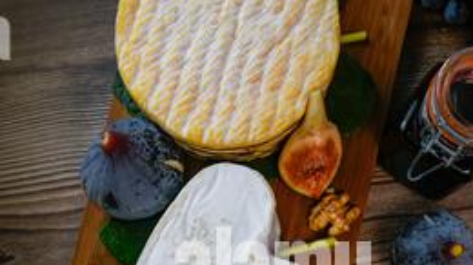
Looking at the halved fig near [311, 151], how wide is it?
2.6 cm
How long do you think the halved fig near [311, 151] is?
(A) 4.9 cm
(B) 7.4 cm
(A) 4.9 cm
